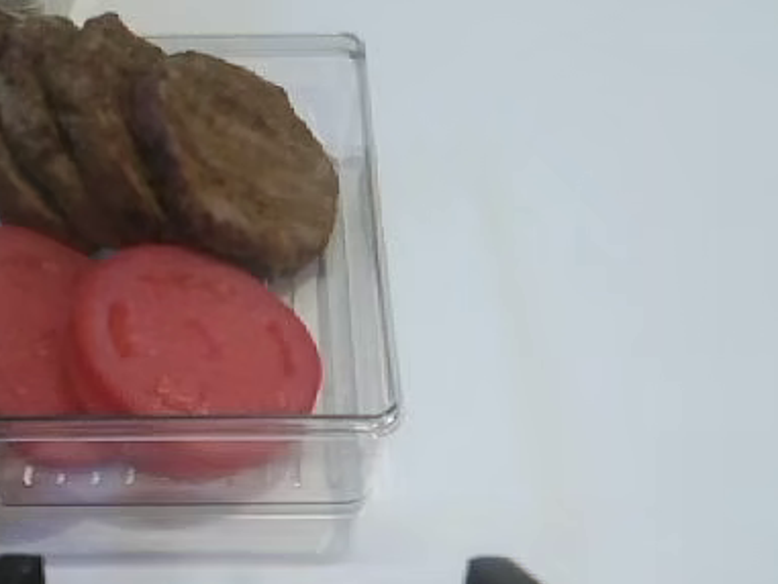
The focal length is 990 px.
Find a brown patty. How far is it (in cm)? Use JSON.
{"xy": [244, 174], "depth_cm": 35.8}
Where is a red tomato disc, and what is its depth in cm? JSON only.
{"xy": [9, 293], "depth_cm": 30.7}
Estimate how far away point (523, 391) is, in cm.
34.7
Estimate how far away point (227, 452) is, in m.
0.291
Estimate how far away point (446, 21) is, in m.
0.485
